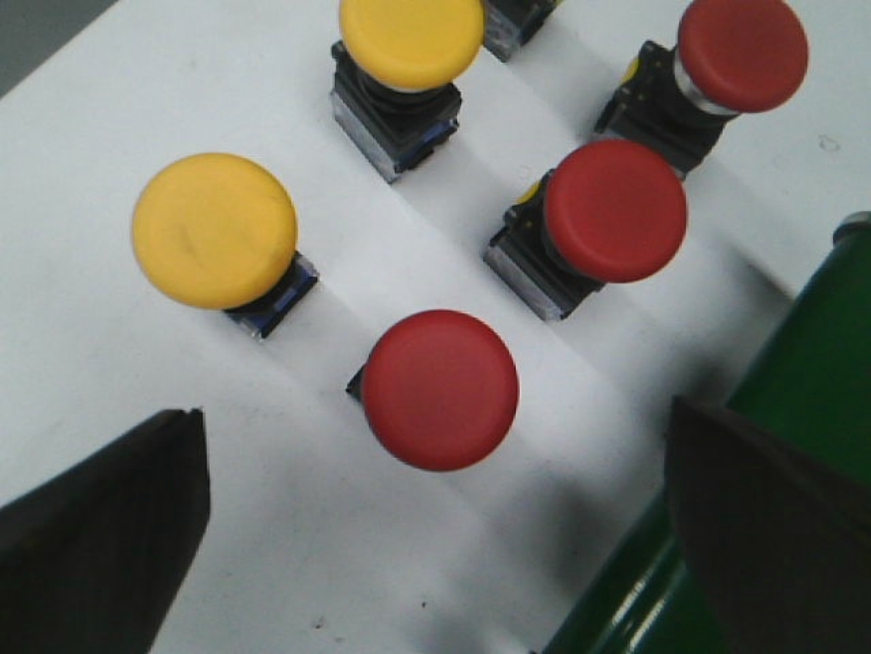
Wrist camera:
Input: If fog creeps into the image from the top edge, which of the yellow button at column 212, row 217 or the red button at column 440, row 391 is swallowed first?
Output: the yellow button
Input: Would rotating the camera to the left push the yellow button at column 212, row 217 further from the centre of view?
Output: no
Input: In image pixel coordinates, with x growing rightward, does the red button at column 440, row 391 have a smaller x value than the yellow button at column 212, row 217?
Output: no
